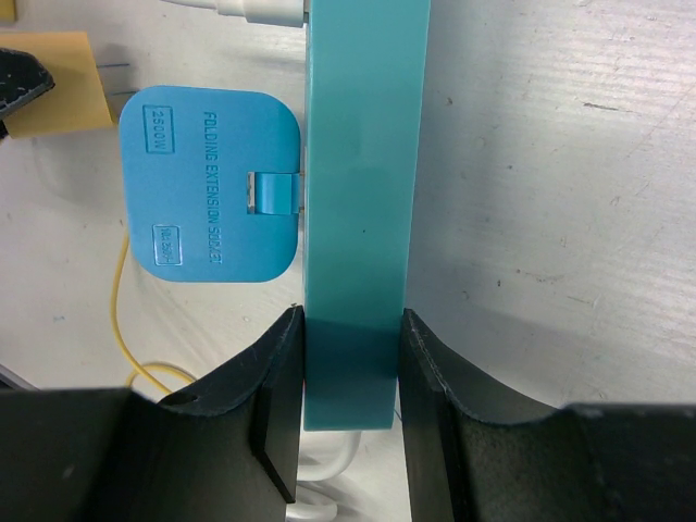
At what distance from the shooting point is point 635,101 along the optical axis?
4.95 inches

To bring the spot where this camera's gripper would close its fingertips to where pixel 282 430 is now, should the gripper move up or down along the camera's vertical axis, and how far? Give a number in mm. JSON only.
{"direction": "down", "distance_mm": 17}

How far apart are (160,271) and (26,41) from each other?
0.133 metres

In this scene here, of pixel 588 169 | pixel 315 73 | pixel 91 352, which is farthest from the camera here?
pixel 91 352

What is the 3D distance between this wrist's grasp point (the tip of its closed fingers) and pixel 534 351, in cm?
6.9

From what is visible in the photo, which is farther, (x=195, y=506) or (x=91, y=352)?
(x=91, y=352)

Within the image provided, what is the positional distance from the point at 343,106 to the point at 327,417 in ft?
0.324

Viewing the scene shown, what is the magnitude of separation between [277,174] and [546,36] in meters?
0.095

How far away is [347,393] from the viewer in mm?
142

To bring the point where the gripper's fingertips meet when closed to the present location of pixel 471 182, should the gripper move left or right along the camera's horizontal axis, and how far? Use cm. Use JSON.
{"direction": "right", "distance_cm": 4.2}

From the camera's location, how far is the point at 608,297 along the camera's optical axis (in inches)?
5.60

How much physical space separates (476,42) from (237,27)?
10.2 cm

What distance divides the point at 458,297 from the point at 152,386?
212mm

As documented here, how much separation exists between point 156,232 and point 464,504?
12.2cm

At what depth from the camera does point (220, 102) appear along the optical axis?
0.130m

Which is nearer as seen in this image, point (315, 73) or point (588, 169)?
point (315, 73)

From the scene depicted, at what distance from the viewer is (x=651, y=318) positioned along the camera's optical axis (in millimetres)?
138

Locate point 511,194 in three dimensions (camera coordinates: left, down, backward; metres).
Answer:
(-0.054, -0.026, -0.148)

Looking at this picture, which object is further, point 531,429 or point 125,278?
point 125,278

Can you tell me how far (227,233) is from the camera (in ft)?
0.472

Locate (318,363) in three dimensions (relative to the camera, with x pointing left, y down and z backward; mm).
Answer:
(12, 31, -137)

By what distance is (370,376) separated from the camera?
0.462ft

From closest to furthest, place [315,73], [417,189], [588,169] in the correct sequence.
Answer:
[315,73] → [588,169] → [417,189]

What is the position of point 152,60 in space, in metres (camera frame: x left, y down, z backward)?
(0.099, -0.101, -0.205)

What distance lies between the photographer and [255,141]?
13.5 cm

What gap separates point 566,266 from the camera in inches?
5.74

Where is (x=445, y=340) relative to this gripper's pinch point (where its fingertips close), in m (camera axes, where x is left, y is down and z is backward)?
(-0.037, 0.012, -0.024)
